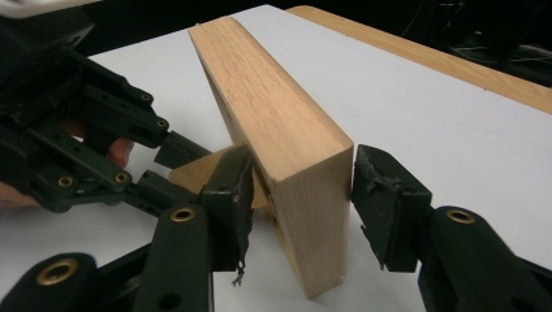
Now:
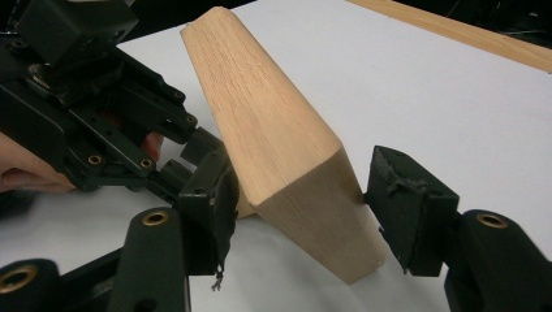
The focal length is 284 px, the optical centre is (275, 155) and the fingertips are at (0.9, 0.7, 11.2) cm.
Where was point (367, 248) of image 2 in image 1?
[337, 258]
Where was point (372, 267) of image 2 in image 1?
[334, 282]
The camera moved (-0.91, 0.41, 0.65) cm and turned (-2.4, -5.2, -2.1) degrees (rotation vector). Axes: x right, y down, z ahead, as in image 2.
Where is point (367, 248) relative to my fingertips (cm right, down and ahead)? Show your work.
In image 1: (337, 258)
Lens distortion: small
Corrected for the turn = (337, 258) rotated by (2.4, 5.2, 2.1) degrees = (360, 250)
Shift in x = 360 - 367 = -7 px, too small to triangulate
Estimated depth ≈ 12.6 cm
Right of the camera = (x - centre x) · depth / focal length = (367 - 275) · 12.6 / 284 = 4.1 cm
Down from the camera = (y - centre y) · depth / focal length = (248 - 155) · 12.6 / 284 = 4.1 cm
Offset = (right, down, depth) - fingertips = (4.1, 4.1, 12.6) - (0.9, 0.7, 11.2) = (3.2, 3.4, 1.4) cm
Between the fingers? no
